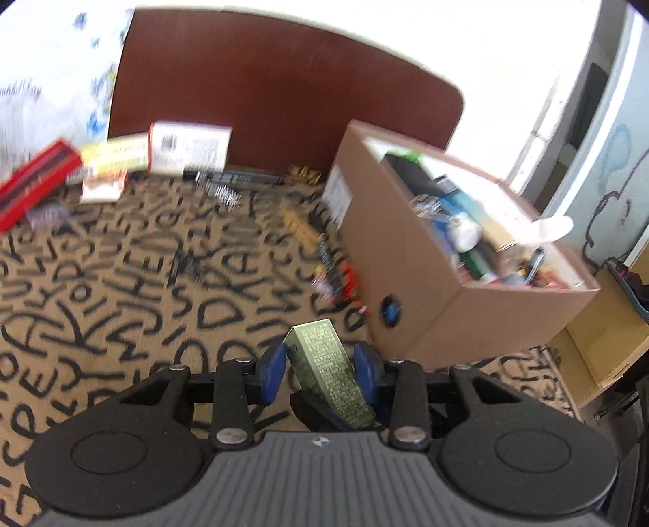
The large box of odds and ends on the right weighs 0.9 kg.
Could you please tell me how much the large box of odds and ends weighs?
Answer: The large box of odds and ends weighs 0.9 kg.
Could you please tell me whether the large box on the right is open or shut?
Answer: Open at the top
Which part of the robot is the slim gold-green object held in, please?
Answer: Gripper
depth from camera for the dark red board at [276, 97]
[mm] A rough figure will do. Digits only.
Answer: 329
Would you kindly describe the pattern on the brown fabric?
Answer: Black letters scattered all over
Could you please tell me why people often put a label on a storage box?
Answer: A label lets people know what is inside without having to open the box.
